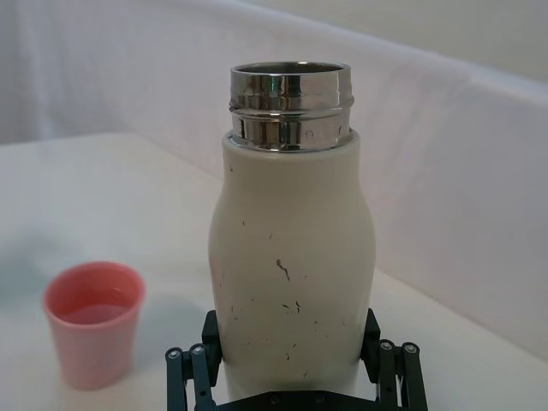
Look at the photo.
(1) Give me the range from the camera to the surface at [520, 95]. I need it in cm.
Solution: 36.4 cm.
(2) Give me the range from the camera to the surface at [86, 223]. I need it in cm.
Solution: 44.4 cm.
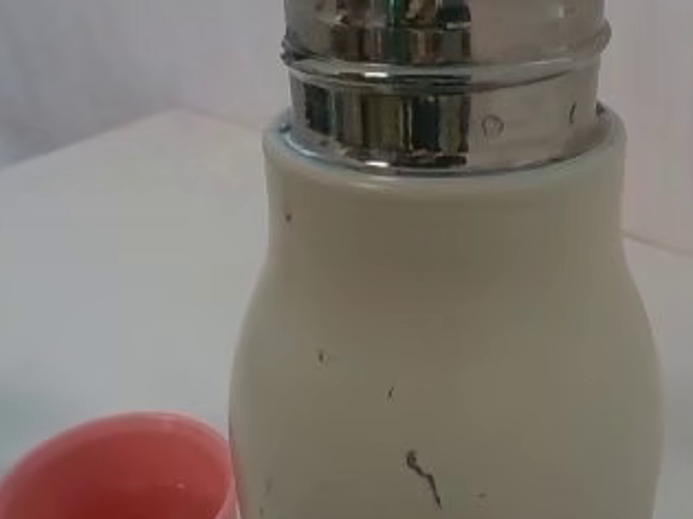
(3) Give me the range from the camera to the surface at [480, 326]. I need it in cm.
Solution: 10.4 cm.
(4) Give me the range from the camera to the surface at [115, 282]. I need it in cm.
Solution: 51.6 cm.
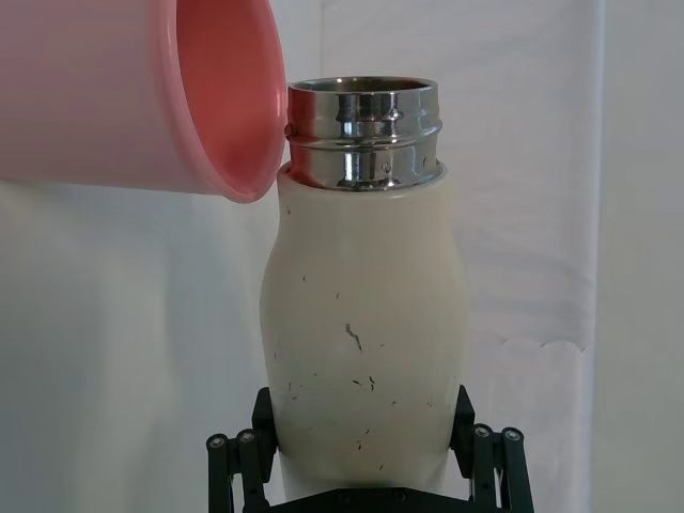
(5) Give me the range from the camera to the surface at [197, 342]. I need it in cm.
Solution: 24.1 cm.
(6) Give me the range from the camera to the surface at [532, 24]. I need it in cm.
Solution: 42.1 cm.
